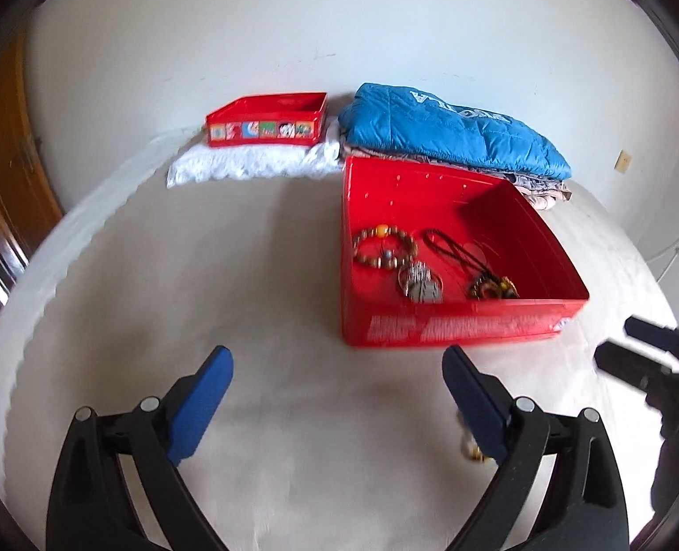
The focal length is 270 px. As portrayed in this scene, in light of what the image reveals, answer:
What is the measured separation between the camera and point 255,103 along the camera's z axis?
586 mm

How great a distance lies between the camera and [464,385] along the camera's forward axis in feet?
0.286

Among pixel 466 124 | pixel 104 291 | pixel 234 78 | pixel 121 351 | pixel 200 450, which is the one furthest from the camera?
pixel 234 78

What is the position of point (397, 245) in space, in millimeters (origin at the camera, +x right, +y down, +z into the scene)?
(67, -35, 306)

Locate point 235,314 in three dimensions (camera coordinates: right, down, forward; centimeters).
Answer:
(-9.5, 3.5, 23.3)

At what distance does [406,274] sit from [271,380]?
0.535ft

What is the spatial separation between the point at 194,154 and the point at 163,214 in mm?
159

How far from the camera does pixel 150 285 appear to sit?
24.7cm

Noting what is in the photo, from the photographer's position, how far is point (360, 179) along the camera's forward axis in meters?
0.344

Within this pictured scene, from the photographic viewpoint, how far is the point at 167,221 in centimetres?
32.2

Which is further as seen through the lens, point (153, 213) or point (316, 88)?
point (316, 88)

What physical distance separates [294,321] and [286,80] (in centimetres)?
63.1

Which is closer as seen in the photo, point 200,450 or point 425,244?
point 200,450

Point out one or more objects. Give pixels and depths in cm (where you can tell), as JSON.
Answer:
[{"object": "red box", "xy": [460, 329], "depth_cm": 19.8}, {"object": "folded blue jacket", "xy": [451, 128], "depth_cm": 39.0}, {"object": "beaded bracelet", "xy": [384, 247]}, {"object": "corded pendant", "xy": [491, 287], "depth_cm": 26.4}, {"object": "red tin", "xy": [266, 119], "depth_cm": 41.9}]

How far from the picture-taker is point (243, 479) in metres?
0.140

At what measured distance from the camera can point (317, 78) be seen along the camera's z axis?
54.9 cm

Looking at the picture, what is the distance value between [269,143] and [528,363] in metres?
0.517

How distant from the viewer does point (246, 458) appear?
5.95 inches
